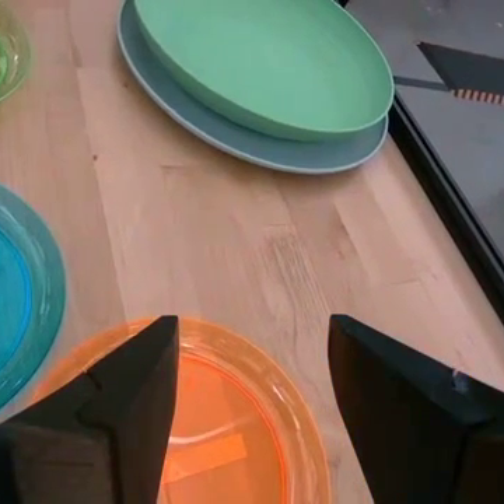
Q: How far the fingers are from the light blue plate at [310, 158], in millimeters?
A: Something like 277 mm.
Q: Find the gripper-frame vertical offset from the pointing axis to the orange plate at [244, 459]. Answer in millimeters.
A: It's 128 mm down in the gripper's frame.
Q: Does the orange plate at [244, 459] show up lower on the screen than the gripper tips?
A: Yes.
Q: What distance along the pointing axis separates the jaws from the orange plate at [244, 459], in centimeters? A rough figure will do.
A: I'd say 9 cm.
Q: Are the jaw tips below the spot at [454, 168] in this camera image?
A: Yes.
